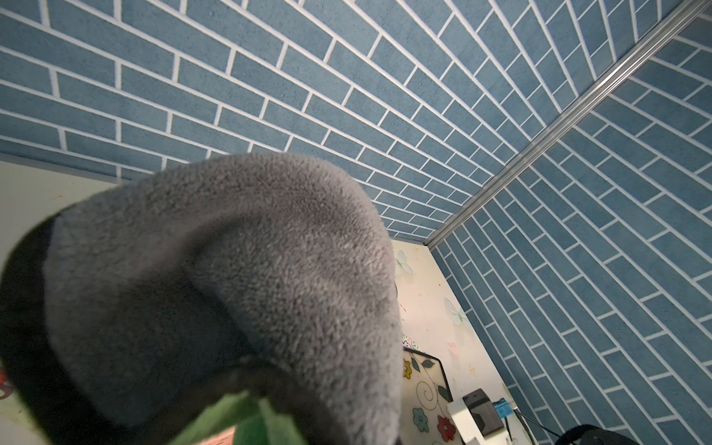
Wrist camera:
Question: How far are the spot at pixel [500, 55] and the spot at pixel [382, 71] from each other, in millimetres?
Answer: 240 mm

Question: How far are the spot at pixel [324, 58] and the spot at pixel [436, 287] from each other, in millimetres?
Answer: 639 mm

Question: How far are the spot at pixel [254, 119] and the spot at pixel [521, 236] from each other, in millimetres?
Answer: 735 mm

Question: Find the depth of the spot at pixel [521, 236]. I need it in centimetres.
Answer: 70.7 cm

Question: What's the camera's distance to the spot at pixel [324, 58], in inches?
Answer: 14.8 in

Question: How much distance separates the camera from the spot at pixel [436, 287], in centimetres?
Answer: 76.6 cm

